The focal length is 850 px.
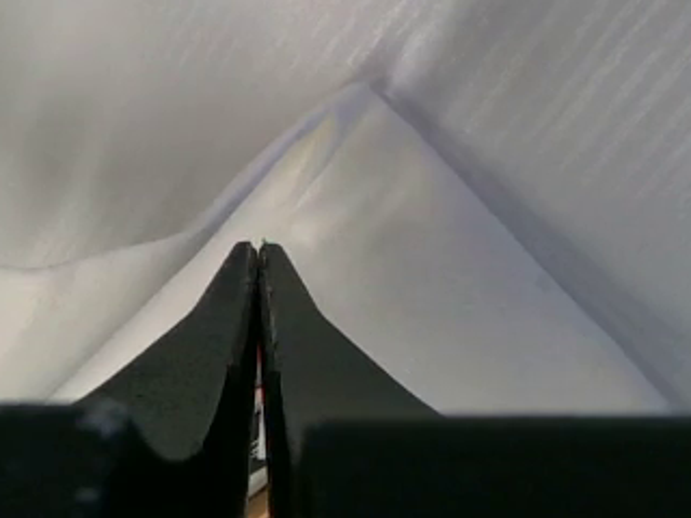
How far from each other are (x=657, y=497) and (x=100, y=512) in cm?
2.2

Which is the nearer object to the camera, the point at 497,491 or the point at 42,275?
the point at 497,491

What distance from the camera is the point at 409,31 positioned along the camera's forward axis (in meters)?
0.166

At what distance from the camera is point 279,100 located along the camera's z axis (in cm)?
18.0

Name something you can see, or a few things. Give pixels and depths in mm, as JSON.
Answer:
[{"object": "paper", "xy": [482, 273], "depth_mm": 178}]

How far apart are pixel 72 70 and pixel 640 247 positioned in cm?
13.2

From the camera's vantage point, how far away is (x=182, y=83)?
0.614 feet

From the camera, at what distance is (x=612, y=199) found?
16.4cm

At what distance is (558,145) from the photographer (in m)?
0.164

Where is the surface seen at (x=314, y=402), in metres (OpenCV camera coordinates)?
(-0.003, 0.014, 0.083)

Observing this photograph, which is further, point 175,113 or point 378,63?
point 175,113

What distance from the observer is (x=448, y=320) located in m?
0.184

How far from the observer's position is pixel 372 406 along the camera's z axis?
8.3cm

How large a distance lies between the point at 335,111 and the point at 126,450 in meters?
0.144

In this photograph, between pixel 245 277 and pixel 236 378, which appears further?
pixel 245 277

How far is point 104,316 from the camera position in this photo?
0.217 meters

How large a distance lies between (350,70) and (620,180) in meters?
0.057

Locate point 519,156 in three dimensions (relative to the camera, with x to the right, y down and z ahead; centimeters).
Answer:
(3.4, -2.0, 16.7)
